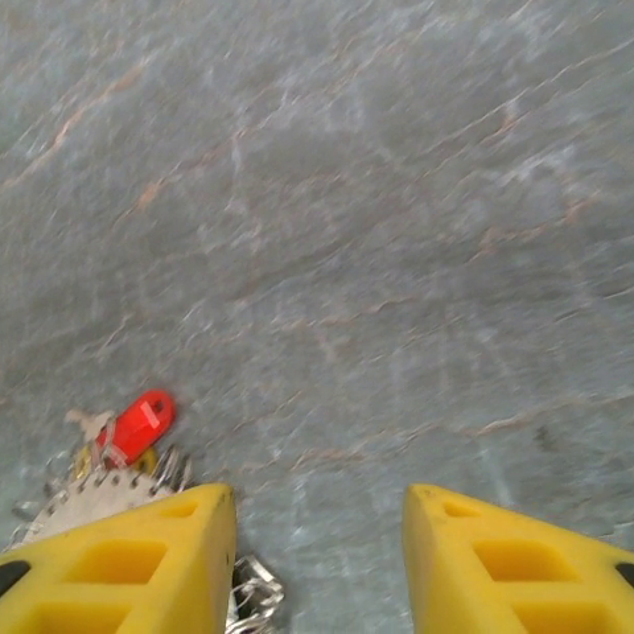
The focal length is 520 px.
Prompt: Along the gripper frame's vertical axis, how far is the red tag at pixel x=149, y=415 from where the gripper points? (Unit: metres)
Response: Down: 0.074 metres.

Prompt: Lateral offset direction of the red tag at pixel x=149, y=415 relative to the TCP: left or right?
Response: Left.

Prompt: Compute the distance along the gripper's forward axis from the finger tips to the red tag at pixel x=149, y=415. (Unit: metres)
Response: Approx. 0.124 metres.

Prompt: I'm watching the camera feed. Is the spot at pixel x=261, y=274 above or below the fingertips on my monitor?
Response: Above.

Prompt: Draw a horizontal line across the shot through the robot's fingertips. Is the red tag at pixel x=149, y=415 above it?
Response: Yes.

